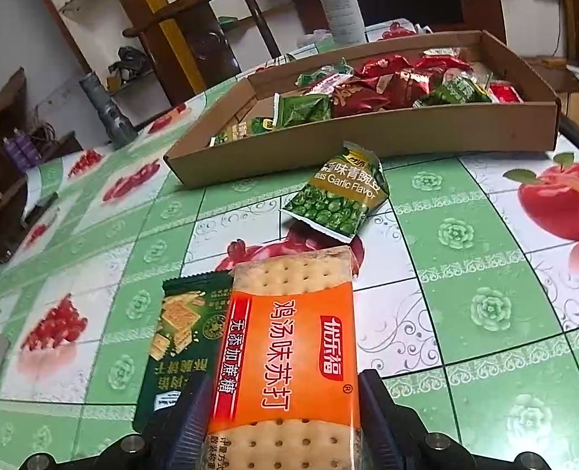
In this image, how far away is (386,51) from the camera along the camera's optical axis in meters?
0.333

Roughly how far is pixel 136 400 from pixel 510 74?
1.200ft

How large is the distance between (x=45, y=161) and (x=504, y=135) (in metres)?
1.670

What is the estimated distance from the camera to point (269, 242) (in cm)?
19.9

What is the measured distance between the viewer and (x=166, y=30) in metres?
1.187

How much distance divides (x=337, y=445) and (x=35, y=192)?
717mm

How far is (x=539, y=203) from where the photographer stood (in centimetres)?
15.4

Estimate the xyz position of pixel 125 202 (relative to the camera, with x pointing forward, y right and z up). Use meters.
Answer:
(0.330, -0.173, 0.040)

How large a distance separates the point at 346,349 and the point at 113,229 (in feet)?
0.859

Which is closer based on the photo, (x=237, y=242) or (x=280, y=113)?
(x=237, y=242)

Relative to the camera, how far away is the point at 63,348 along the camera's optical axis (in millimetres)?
193

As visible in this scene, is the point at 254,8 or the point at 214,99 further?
the point at 254,8

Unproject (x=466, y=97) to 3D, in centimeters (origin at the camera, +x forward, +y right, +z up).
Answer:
(18.3, 11.2, 9.2)

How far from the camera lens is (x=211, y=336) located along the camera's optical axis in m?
0.149

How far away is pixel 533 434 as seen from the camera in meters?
0.080

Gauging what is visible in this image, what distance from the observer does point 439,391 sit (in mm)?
106

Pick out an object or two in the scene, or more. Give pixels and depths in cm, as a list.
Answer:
- orange cracker pack [287, 374]: 11.3 cm
- table [521, 352]: 10.4 cm
- cardboard tray [310, 149]: 22.8 cm

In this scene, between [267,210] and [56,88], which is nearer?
[267,210]
